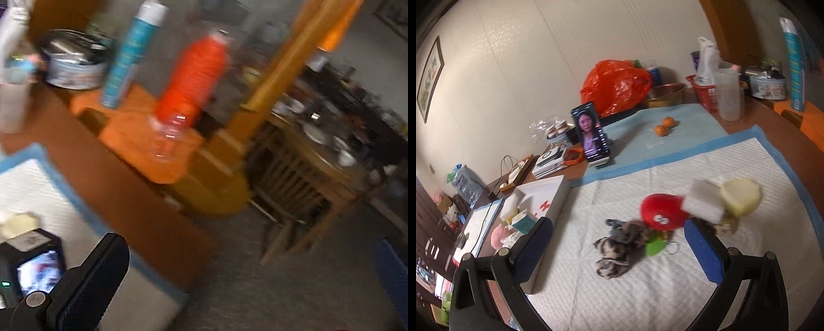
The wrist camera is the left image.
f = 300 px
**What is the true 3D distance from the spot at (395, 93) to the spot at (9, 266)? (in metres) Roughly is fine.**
Roughly 3.8 m

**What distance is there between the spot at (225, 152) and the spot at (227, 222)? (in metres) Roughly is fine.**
Roughly 1.3 m

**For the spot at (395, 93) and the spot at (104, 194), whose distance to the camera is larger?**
The spot at (395, 93)

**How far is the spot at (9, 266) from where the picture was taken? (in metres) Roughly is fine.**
Roughly 0.2 m

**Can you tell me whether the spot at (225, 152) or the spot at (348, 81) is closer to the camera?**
The spot at (225, 152)

